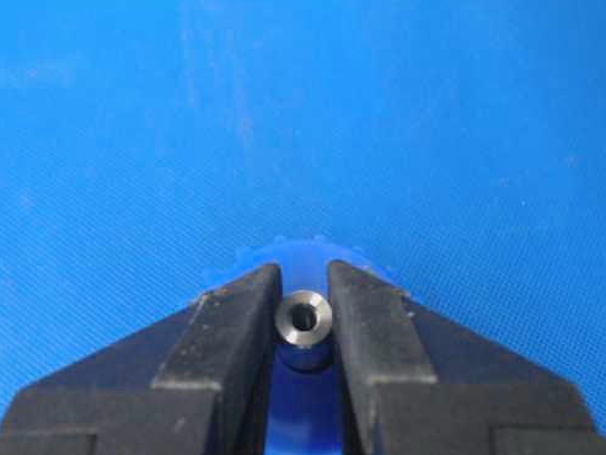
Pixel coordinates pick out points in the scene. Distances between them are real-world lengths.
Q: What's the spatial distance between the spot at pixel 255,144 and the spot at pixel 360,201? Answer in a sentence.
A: It comes to 3.6 cm.
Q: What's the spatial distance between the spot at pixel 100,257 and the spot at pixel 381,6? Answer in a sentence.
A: It comes to 12.6 cm.
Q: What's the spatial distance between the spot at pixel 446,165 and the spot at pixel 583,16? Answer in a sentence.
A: It comes to 8.0 cm.
